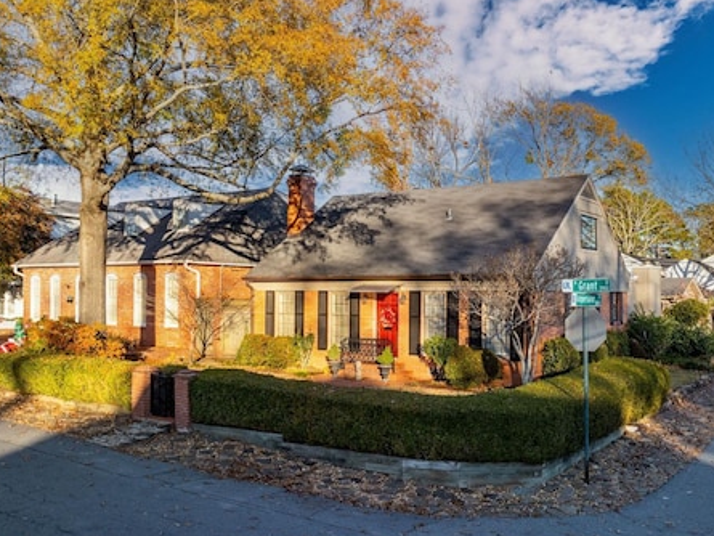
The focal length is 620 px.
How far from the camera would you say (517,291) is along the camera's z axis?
527 inches

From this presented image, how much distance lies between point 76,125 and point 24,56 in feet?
12.6

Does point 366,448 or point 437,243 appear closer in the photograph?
point 366,448

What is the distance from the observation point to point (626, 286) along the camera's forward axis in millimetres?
23128

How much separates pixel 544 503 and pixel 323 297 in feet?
41.0

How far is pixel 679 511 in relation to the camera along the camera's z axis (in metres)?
7.47

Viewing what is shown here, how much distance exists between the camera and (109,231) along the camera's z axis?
92.6 ft

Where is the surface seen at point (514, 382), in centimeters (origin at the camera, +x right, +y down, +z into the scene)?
(411, 300, 1578)

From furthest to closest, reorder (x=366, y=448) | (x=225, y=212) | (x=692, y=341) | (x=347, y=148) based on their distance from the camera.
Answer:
(x=225, y=212) → (x=692, y=341) → (x=347, y=148) → (x=366, y=448)

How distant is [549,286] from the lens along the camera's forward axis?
566 inches

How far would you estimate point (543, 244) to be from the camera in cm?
1650

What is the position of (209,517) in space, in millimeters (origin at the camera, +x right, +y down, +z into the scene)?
(-1713, 2926, 7402)

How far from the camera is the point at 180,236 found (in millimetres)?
24233

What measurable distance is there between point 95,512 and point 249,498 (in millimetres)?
1776

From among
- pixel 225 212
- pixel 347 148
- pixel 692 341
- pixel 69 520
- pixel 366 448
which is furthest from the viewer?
pixel 225 212

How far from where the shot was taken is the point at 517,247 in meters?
14.9

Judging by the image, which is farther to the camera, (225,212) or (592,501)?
(225,212)

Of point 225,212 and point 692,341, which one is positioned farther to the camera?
point 225,212

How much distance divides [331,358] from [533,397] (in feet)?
31.1

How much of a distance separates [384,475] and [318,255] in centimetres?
1269

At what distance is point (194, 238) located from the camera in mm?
23842

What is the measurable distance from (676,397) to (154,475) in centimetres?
1256

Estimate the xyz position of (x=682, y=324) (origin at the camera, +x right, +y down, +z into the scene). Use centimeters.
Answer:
(1219, 213, 2208)
